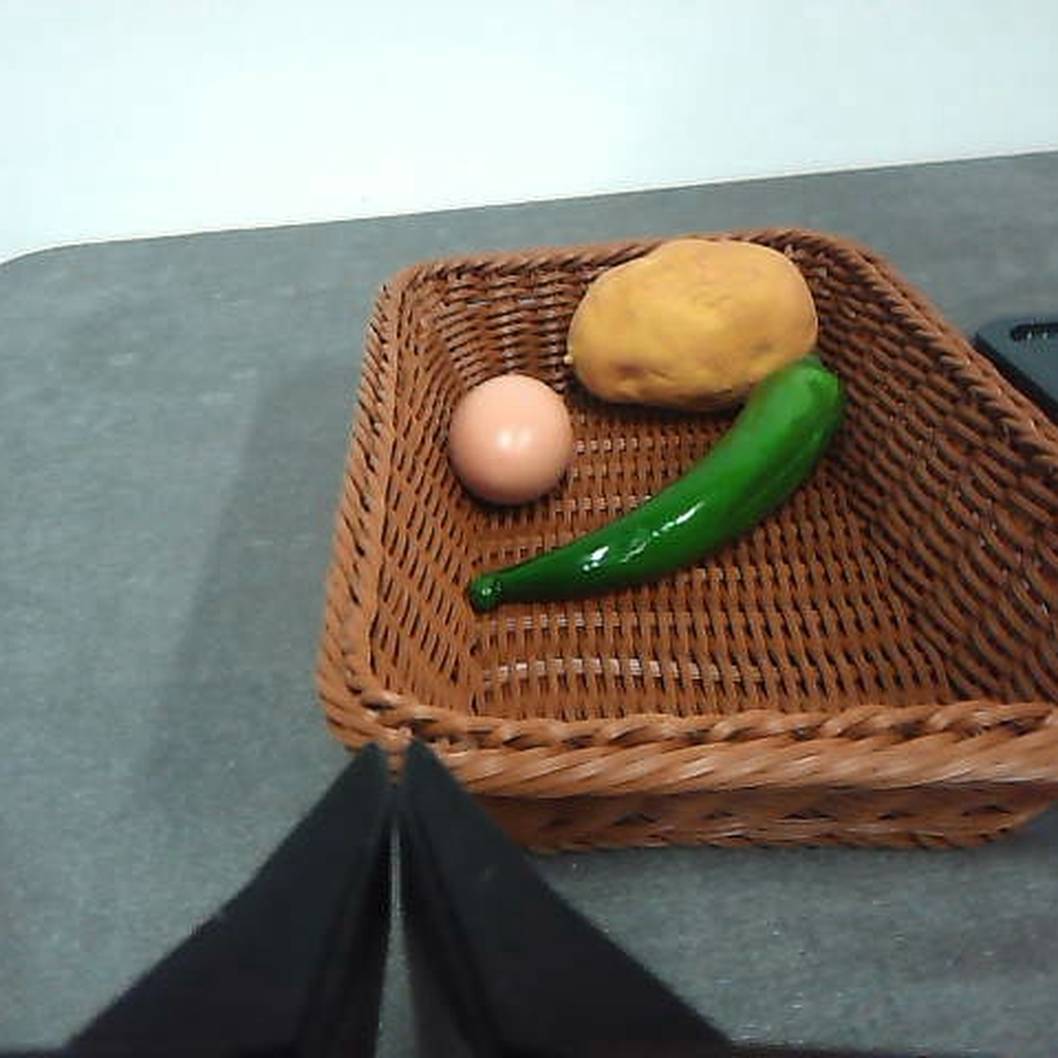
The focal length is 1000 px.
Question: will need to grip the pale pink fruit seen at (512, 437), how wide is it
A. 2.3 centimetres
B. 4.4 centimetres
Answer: B.

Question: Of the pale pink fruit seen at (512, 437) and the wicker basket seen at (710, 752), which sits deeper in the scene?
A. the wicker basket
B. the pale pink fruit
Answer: B.

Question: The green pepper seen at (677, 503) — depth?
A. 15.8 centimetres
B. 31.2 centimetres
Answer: B.

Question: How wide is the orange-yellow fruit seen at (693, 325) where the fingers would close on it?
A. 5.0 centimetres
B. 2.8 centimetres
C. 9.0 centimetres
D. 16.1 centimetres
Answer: C.

